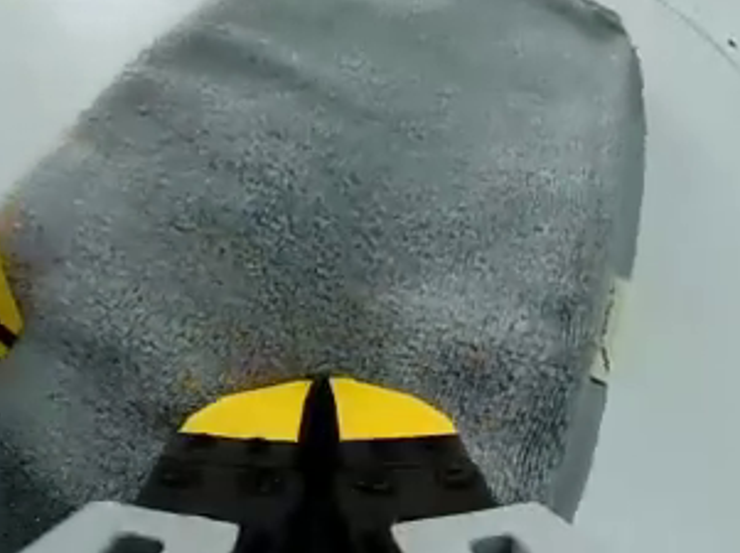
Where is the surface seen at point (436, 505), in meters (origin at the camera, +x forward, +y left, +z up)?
(0.076, -0.011, -0.036)

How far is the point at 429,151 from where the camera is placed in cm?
17.1

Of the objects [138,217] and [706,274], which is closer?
[138,217]

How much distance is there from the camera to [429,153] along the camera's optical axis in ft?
0.558

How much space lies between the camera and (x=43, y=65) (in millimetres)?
160

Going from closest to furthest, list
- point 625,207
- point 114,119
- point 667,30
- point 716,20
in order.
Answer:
point 114,119
point 625,207
point 667,30
point 716,20

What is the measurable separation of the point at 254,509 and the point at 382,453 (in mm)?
25

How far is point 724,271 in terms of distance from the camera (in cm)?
18.2

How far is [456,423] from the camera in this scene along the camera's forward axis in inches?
5.02

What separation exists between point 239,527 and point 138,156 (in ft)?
0.398

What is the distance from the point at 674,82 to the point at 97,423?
11.90 inches

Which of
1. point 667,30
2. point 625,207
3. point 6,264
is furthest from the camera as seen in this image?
point 667,30

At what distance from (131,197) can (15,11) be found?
130 millimetres

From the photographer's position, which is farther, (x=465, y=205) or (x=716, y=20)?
(x=716, y=20)

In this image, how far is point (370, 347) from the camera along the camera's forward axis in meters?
0.136

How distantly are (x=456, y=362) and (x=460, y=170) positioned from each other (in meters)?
0.066

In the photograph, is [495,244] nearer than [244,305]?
No

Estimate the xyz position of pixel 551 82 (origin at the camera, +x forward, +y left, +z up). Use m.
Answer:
(0.204, -0.081, 0.079)

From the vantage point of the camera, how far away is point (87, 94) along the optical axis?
15.9 cm

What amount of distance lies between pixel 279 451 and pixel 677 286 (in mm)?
156

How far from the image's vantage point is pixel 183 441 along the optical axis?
3.38 inches

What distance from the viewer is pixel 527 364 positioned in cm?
13.8

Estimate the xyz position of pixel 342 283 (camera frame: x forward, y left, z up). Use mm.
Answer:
(143, 7, -2)
